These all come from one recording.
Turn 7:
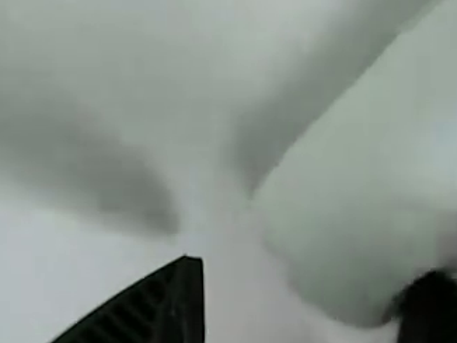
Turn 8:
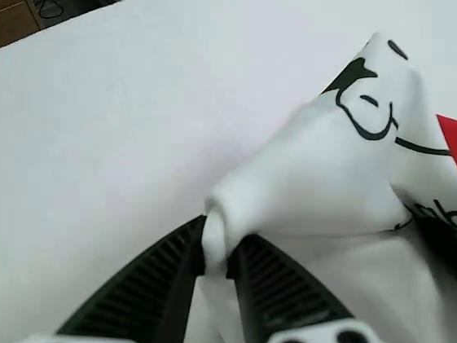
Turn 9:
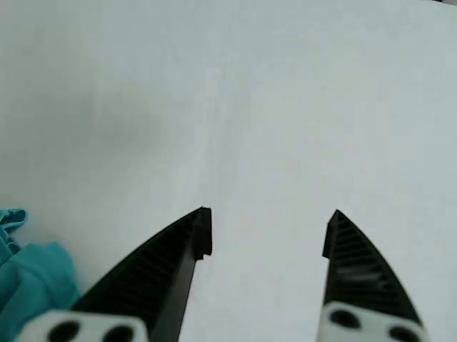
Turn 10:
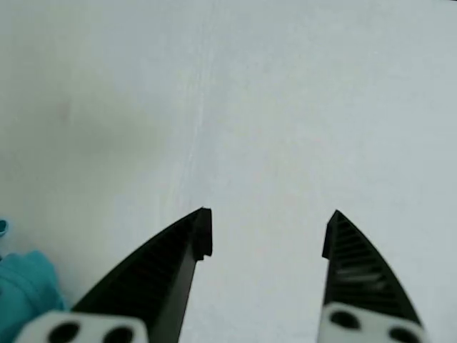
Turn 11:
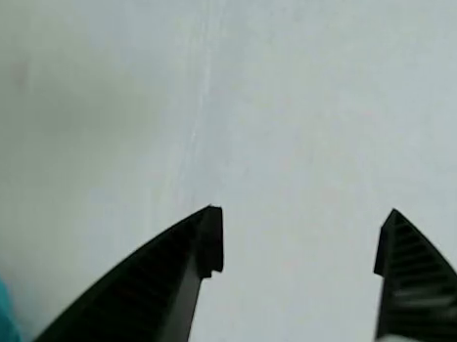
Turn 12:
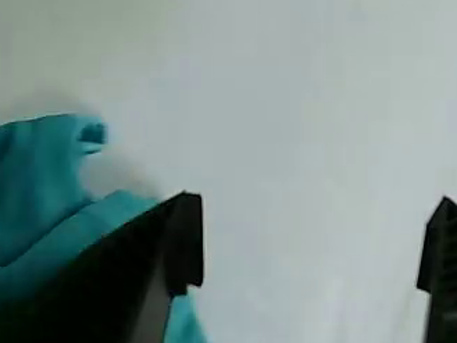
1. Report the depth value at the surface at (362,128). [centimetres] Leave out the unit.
26.3
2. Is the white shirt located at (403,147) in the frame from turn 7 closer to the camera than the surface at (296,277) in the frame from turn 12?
Yes
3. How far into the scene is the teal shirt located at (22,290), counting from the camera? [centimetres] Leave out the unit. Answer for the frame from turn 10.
21.3
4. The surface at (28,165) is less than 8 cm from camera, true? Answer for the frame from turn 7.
No
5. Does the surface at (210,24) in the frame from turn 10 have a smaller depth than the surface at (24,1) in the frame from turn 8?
Yes
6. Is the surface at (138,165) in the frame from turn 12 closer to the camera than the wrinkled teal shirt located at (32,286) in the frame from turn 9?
No
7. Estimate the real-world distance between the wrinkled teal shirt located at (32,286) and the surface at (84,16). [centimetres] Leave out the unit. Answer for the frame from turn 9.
23.1
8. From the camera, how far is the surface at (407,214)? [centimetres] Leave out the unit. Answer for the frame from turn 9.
26.4
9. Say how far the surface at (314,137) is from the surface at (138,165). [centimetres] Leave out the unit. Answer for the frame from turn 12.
7.5
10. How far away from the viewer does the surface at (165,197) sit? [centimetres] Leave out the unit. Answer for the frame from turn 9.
26.3
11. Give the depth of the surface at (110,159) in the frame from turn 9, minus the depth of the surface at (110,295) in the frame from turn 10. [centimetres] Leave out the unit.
18.3
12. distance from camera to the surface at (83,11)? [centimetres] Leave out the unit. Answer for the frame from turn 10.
29.5
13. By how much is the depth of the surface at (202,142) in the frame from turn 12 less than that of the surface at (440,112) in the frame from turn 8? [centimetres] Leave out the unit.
6.1
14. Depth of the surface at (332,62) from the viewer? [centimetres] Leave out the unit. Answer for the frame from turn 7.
11.9
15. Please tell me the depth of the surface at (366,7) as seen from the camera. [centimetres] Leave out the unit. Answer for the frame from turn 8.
39.9
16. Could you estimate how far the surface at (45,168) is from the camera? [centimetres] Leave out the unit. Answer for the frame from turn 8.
28.2
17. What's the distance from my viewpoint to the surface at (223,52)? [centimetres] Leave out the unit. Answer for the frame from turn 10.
29.0
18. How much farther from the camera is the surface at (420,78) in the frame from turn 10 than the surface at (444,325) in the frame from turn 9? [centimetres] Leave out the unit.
3.9
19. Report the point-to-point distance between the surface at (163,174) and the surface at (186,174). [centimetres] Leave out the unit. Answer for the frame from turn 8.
1.8
